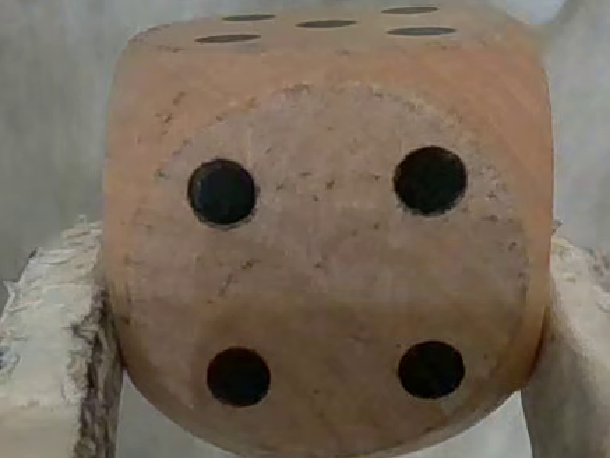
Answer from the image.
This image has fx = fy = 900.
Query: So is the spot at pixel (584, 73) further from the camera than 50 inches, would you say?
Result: no
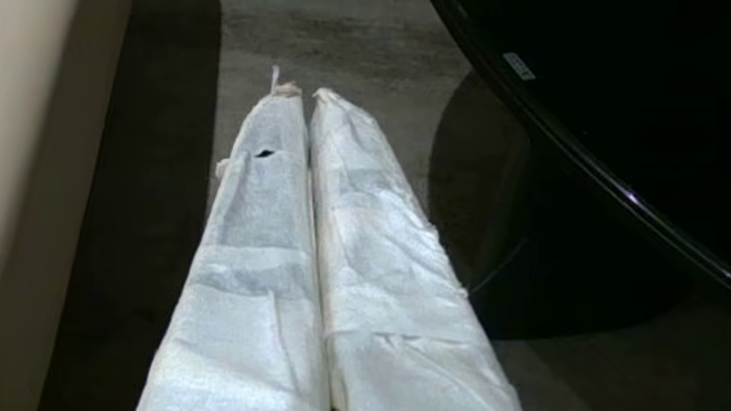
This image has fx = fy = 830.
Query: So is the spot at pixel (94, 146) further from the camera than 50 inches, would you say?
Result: no
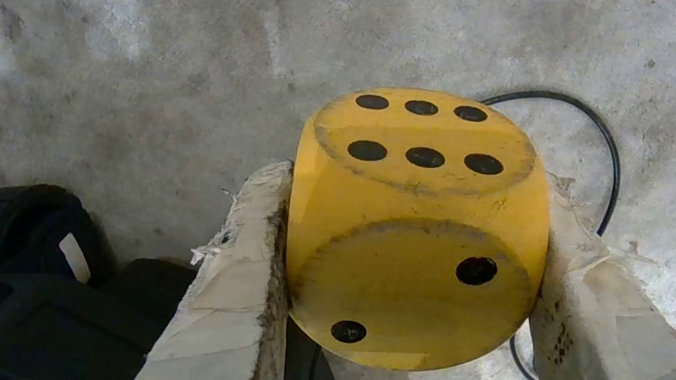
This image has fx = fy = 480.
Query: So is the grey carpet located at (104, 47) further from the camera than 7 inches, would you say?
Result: yes
